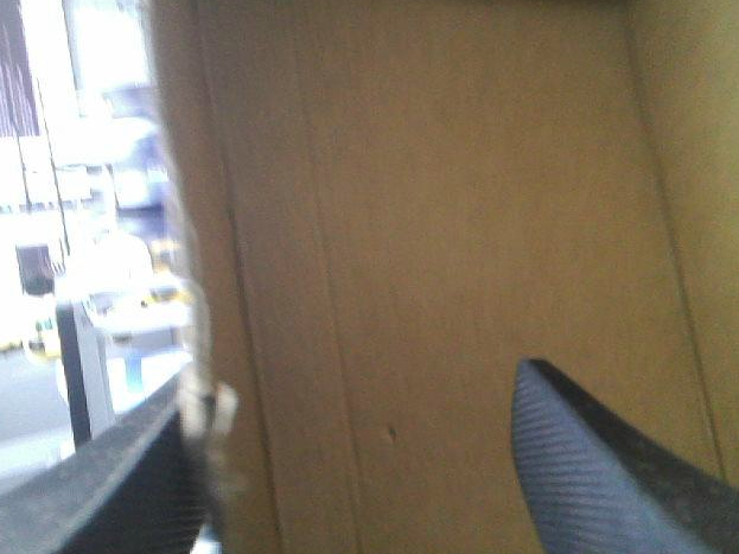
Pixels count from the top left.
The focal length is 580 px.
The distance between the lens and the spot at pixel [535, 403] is 10.6 cm.
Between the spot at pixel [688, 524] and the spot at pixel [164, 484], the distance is 7.0 cm.
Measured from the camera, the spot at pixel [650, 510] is 7.0 cm away.
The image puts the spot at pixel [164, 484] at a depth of 9.1 cm.
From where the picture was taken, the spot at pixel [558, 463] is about 9.8 cm away.
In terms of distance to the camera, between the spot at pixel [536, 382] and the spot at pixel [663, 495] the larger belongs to the spot at pixel [536, 382].
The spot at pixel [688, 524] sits 6.6 cm from the camera.
